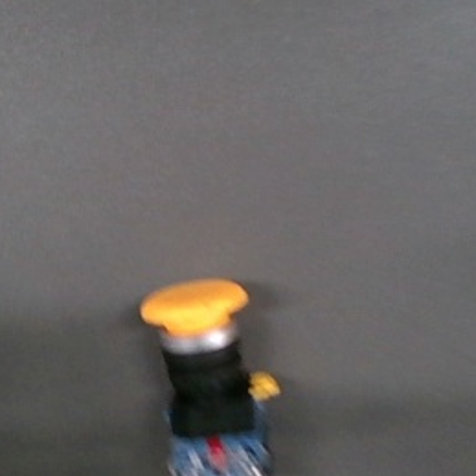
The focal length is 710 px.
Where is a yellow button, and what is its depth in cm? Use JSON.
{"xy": [192, 307], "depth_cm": 26.0}
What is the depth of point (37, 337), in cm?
28.9
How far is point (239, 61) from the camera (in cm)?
26.6
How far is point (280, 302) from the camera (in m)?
0.28
